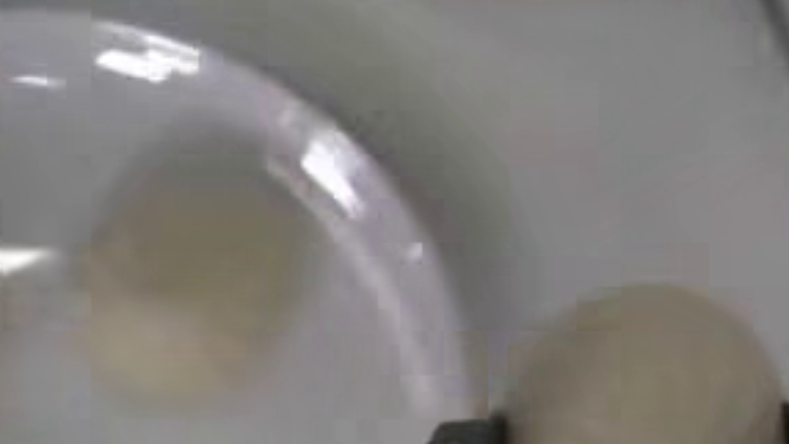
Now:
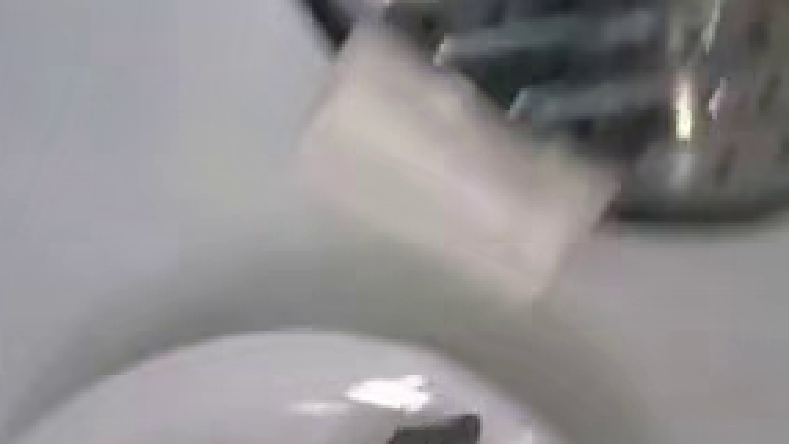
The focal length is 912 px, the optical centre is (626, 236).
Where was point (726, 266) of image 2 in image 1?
[605, 40]
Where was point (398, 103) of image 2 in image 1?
out of view
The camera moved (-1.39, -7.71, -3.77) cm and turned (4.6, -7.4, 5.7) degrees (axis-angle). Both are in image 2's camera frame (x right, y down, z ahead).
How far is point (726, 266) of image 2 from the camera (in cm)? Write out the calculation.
Same point in image 1: (605, 40)
Lens distortion: small
With the camera's turn undone = (605, 40) rotated by (-4.6, 7.4, -5.7) degrees = (707, 112)
Shift in y = 112 - 266 = -154 px
Pixels from centre = 112 - 236 = -124 px
Depth = (focal length · move down - pixels from centre · move ahead) / shift = (912 · (-7.71) - (-124) · (-3.77)) / (-154) = (-7031.52 - 467.48) / (-154) = -7499 / (-154) = 48.7 cm
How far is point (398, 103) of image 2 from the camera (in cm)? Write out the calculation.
Same point in image 1: out of view, so can't triangulate
Depth ≈ 25.6 cm
